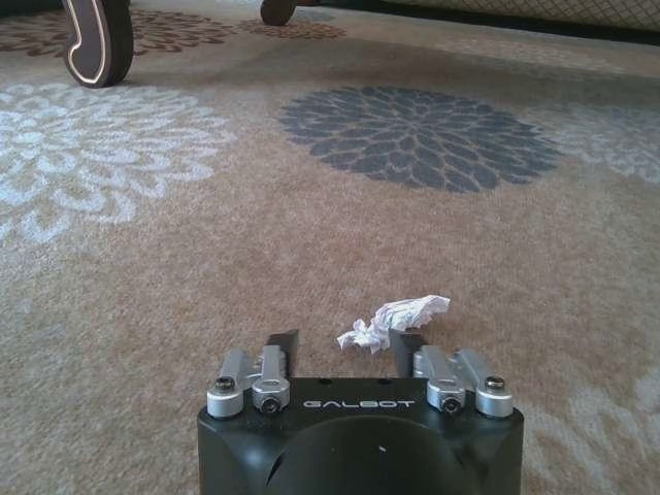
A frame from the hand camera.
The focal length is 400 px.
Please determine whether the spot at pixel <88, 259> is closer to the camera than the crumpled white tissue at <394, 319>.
No.
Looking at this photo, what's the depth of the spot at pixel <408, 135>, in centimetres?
About 53.2 centimetres.
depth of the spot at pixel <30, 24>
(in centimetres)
About 94.1 centimetres.
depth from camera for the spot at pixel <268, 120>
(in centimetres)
About 54.4 centimetres.
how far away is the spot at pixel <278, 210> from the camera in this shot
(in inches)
About 14.5 inches.
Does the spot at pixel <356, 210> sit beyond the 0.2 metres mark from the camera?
Yes.
